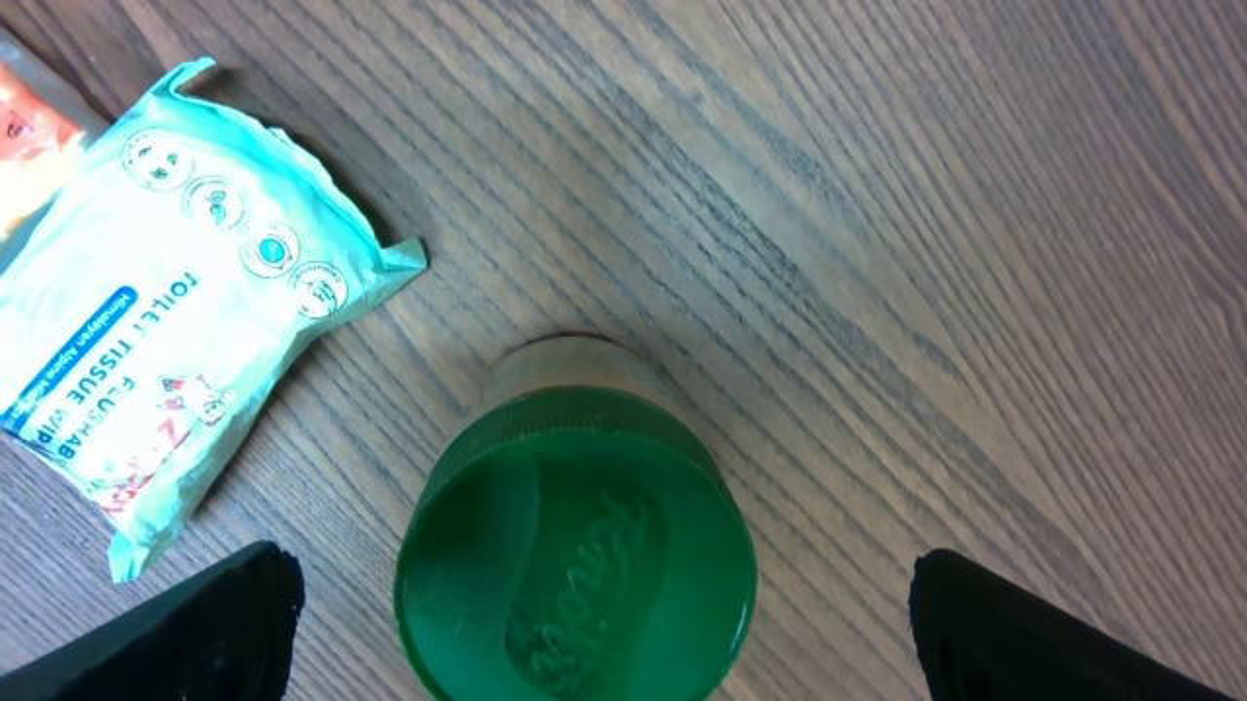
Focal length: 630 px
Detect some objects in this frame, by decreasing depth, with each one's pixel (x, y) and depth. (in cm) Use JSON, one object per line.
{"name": "clear plastic food packet", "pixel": [149, 318], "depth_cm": 15.0}
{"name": "green lid jar", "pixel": [575, 540], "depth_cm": 11.1}

